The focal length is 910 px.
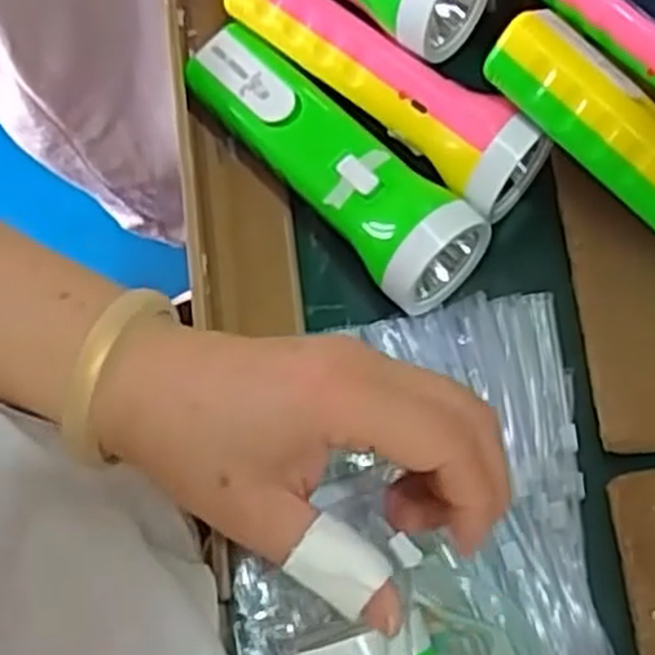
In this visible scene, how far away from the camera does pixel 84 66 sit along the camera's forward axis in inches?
32.54

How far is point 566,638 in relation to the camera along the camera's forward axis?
35.0cm

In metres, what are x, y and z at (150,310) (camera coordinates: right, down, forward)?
(-0.061, -0.005, 0.330)

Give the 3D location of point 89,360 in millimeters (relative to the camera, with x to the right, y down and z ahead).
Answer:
(-79, 12, 316)

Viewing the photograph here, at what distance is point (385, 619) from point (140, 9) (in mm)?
616

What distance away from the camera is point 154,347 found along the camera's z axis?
1.034 feet

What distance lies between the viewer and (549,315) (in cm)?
39.9

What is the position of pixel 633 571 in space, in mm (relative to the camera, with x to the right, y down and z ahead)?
(127, 101, 359)

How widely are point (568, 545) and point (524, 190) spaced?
166mm

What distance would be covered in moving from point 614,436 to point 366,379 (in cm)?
14.6

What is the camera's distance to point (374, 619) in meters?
0.28

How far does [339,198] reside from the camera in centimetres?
40.7

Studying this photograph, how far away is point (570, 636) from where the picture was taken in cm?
35.1

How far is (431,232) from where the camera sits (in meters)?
0.38

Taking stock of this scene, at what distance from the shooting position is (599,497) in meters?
0.38
